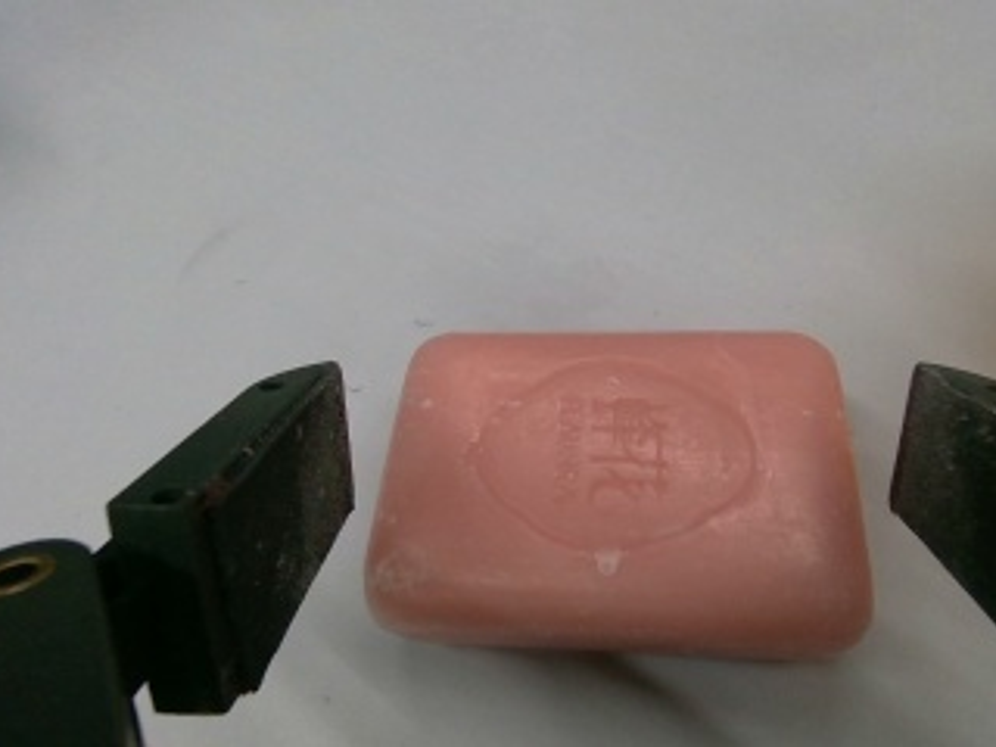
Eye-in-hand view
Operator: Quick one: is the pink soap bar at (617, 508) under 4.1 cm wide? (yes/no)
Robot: No
